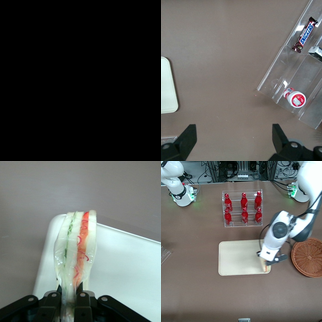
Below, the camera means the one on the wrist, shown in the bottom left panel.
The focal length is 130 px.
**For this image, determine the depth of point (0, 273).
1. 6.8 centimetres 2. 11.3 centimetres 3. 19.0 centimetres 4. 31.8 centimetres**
4. 31.8 centimetres

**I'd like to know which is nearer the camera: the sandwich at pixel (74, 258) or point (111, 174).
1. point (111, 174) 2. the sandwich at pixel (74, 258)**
2. the sandwich at pixel (74, 258)

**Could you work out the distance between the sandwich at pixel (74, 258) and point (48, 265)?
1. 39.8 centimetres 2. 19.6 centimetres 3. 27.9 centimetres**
2. 19.6 centimetres

